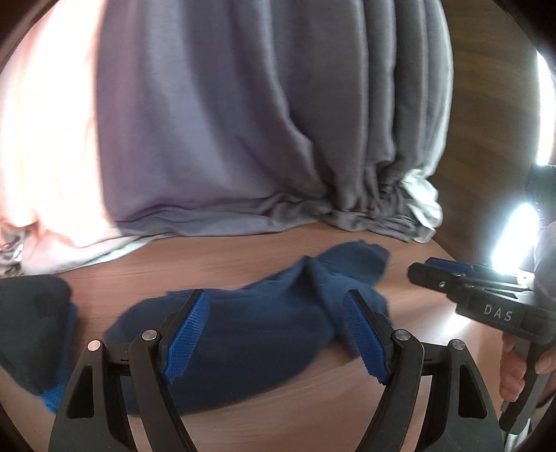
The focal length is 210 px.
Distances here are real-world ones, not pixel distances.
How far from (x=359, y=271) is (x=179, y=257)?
1.123 ft

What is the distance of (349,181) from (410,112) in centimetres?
19.3

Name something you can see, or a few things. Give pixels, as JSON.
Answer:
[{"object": "pale cloth", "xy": [45, 146]}]

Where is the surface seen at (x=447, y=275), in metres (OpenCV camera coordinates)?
(0.118, 0.028, 0.111)

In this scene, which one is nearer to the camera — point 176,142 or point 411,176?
point 176,142

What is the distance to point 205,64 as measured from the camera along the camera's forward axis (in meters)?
0.261

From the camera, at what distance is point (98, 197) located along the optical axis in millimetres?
331

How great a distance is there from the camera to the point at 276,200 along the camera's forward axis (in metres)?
0.506

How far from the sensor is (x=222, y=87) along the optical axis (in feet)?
0.990

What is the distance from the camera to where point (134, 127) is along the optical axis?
0.248 metres

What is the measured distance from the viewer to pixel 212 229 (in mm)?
452

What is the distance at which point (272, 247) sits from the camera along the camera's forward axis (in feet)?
1.408

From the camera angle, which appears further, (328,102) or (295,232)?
(295,232)

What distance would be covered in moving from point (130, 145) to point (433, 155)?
63.8 centimetres

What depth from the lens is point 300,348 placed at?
243 mm

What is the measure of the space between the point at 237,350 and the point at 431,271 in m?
0.227

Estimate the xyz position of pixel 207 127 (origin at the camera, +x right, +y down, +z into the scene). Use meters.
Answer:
(-0.120, -0.185, 0.320)

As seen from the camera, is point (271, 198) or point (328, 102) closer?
point (328, 102)
